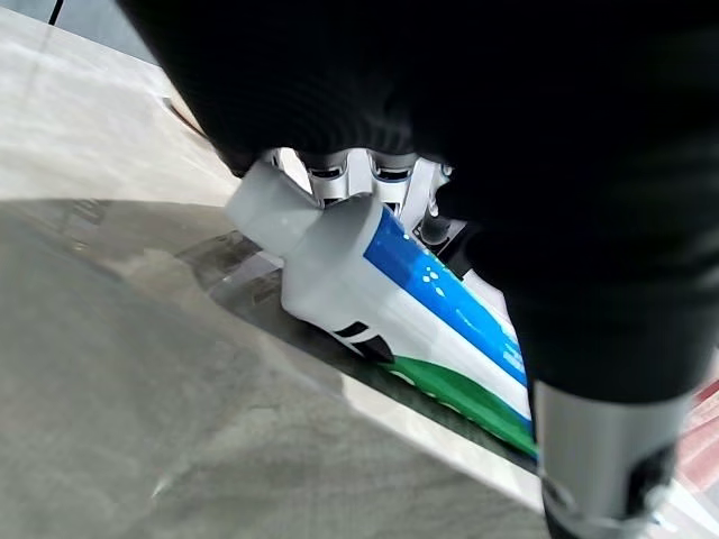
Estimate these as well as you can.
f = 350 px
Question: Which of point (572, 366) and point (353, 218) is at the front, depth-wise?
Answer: When point (572, 366) and point (353, 218) are compared by distance to the camera, the closer is point (572, 366).

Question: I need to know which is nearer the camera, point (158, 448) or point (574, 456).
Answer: Of point (158, 448) and point (574, 456), the lower depth value goes to point (574, 456).

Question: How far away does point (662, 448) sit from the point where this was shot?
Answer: Point (662, 448) sits 6.4 cm from the camera.

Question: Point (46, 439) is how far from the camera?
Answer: Measured from the camera, point (46, 439) is 11.6 cm away.

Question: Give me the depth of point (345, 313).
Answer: Relative to the camera, point (345, 313) sits at a depth of 11.8 cm.

